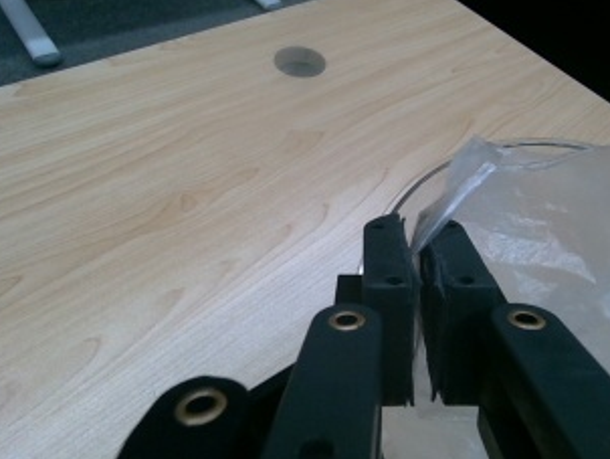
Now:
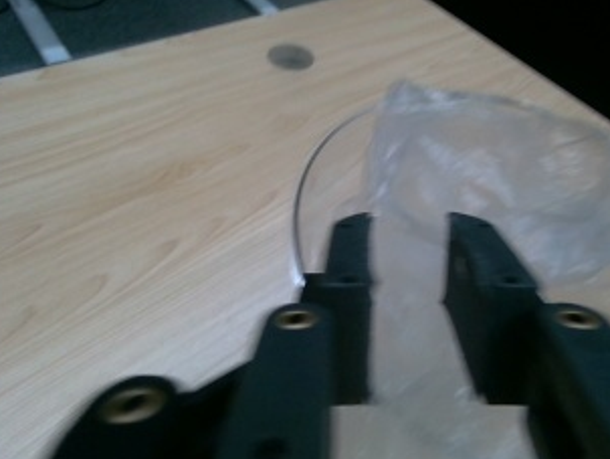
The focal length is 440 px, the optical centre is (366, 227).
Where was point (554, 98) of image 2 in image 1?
[588, 102]
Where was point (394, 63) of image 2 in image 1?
[414, 66]
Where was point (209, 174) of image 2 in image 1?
[214, 206]
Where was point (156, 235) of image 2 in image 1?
[157, 284]
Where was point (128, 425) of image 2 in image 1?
on the gripper
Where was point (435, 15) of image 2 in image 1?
[454, 9]
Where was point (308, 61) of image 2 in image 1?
[319, 67]
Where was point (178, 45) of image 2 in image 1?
[174, 50]
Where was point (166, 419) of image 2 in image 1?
on the gripper
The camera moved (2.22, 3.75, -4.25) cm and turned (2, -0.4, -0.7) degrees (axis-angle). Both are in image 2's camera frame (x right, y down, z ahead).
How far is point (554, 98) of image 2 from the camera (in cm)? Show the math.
In image 1: (588, 102)
Lens distortion: small
With the camera's turn undone = (588, 102) rotated by (-2, 0.4, 0.7) degrees = (591, 121)
Shift in x = 591 - 554 = 37 px
Pixels from centre = 591 - 366 = 225 px
Depth = (focal length × move right - pixels from centre × move ahead) / shift = (440 × 2.22 - 225 × (-4.25)) / 37 = (976.8 - (-956.25)) / 37 = 1933.05 / 37 = 52.2 cm
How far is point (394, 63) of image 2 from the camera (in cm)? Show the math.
In image 1: (414, 66)
Lens distortion: small
With the camera's turn undone = (414, 66) rotated by (-2, 0.4, 0.7) degrees = (418, 84)
Shift in x = 418 - 394 = 24 px
Pixels from centre = 418 - 366 = 52 px
Depth = (focal length × move right - pixels from centre × move ahead) / shift = (440 × 2.22 - 52 × (-4.25)) / 24 = (976.8 - (-221)) / 24 = 1197.8 / 24 = 49.9 cm
